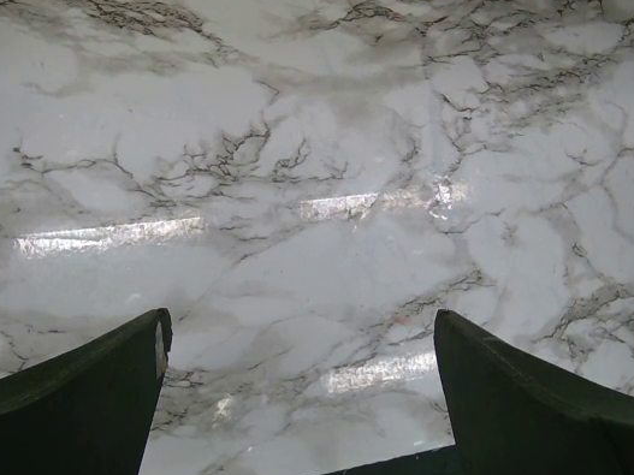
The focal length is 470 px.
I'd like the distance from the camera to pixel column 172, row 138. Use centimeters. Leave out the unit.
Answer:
29.4
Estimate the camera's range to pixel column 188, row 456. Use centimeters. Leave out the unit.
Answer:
27.7
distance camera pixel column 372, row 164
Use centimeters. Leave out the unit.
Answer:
32.4
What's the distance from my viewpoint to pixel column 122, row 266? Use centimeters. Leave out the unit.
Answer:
28.0
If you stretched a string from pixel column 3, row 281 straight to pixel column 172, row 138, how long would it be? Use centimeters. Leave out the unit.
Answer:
12.7
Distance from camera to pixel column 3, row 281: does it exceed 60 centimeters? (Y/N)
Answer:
N
